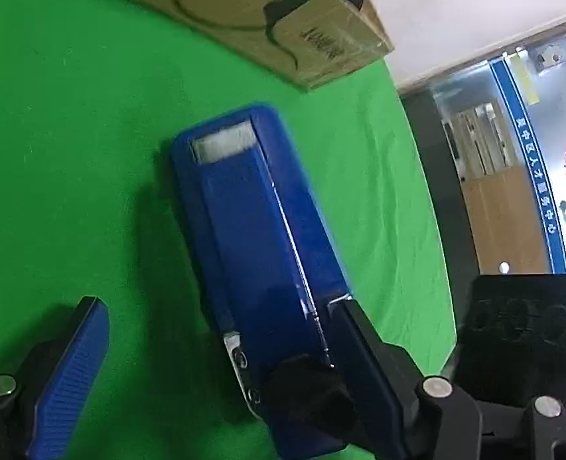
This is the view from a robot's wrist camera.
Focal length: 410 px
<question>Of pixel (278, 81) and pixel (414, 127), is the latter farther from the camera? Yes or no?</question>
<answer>Yes</answer>
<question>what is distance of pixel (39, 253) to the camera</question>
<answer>The camera is 11.3 centimeters from pixel (39, 253).</answer>
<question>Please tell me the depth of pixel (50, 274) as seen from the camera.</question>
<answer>I'd estimate 11.4 centimeters.</answer>
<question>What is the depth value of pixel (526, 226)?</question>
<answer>It's 207.6 centimeters away.</answer>
